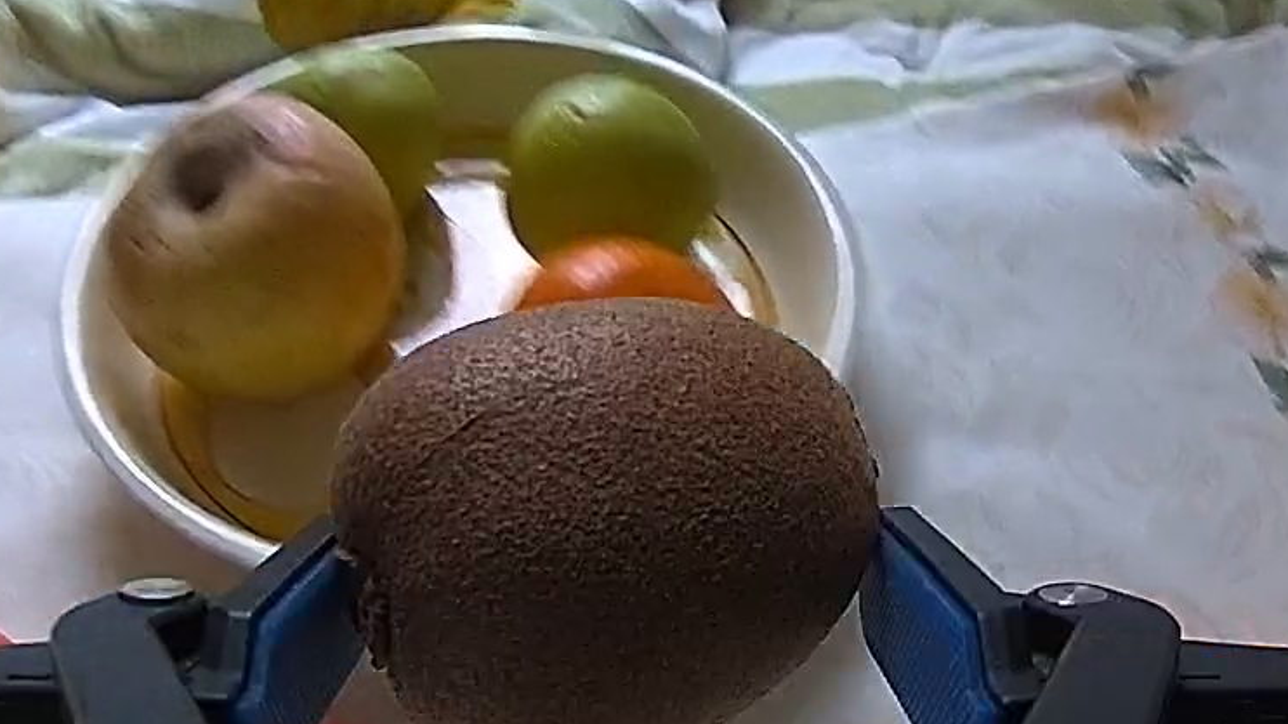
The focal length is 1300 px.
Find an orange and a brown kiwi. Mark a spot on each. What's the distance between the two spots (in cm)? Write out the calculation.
Orange: at (611, 259), depth ~ 27.8 cm
Brown kiwi: at (601, 518), depth ~ 11.5 cm
Difference across the image ~ 2.2 cm
Depth difference = 27.8 - 11.5 = 16.3 cm
Straight-line distance = sqrt(difference across the image**2 + depth difference**2) = sqrt(2.2**2 + 16.3**2) = 16.4 cm
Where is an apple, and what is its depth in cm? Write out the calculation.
Position in the image: (254, 243)
Opposite edges: (153, 359), (361, 150)
Apparent span = sqrt((361 - 153)**2 + (359 - 150)**2) = 295 px
Real span ~ 6.6 cm
Distance from the camera = focal length * real span / apparent span = 1300 * 6.6 / 295 = 29.1 cm
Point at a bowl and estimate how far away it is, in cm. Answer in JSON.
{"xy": [794, 266], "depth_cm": 32.0}
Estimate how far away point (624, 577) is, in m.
0.11
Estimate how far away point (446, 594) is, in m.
0.11
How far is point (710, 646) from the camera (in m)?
0.12
